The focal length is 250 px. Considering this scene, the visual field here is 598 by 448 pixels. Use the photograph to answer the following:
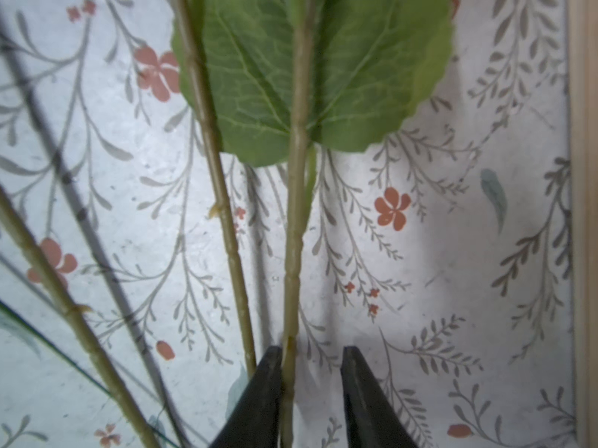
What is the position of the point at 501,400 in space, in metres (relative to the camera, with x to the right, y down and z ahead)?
(0.091, 0.073, 0.108)

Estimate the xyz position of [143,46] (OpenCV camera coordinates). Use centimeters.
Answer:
(-4.8, -5.2, 7.9)

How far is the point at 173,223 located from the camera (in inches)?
3.59

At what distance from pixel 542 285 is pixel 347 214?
0.086 metres

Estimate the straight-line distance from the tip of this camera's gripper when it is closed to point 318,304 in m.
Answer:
0.020

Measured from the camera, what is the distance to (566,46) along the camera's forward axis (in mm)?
80

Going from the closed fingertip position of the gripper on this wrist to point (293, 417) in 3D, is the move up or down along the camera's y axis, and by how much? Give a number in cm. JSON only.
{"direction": "down", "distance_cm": 2.8}

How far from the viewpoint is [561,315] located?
10.0cm

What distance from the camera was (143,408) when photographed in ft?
0.351

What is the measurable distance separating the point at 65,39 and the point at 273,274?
0.311ft

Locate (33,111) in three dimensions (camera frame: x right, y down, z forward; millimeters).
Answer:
(-84, -33, 83)

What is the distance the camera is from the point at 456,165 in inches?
3.44

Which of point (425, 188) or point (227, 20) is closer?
point (227, 20)

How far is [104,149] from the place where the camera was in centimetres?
8.6

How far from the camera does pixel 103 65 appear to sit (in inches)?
3.17

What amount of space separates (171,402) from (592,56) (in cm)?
20.0

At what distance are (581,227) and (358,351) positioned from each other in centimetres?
9.8

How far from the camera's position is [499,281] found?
0.097 m

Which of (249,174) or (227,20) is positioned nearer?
(227,20)

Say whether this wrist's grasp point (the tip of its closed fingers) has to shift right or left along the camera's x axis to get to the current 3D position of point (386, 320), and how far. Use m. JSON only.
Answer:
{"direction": "right", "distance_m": 0.030}

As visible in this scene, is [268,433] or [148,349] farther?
[148,349]

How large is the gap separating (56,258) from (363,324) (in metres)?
0.115

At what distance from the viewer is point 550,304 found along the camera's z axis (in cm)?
9.9

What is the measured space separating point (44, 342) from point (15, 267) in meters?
0.028

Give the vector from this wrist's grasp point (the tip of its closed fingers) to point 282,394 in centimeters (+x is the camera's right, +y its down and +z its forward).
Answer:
(-1.2, 1.3, 0.4)
